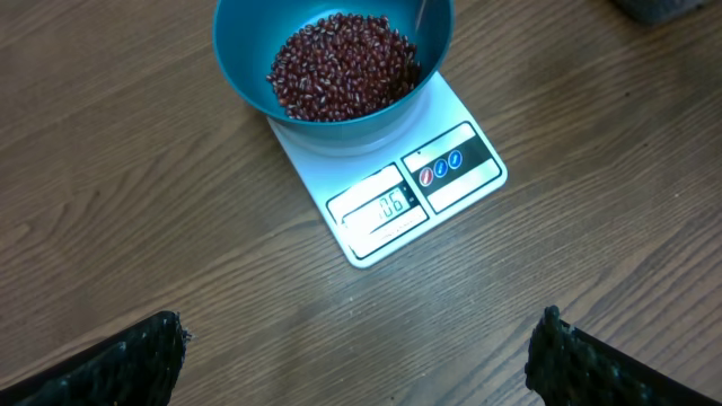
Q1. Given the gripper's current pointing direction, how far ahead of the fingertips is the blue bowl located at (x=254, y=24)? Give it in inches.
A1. About 10.0 in.

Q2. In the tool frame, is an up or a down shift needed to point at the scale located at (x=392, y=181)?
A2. The gripper should go down.

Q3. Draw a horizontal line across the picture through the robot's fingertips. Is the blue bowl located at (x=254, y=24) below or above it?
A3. The blue bowl located at (x=254, y=24) appears above the robot's fingertips in the picture.

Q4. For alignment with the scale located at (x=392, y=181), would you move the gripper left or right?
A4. Looks like right.

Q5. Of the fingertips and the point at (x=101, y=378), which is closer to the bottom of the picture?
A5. The point at (x=101, y=378) is closer to the bottom edge than the fingertips.

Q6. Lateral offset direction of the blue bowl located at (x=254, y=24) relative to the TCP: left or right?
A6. It's left for the blue bowl located at (x=254, y=24).

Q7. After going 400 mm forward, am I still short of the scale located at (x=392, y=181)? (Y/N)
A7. N

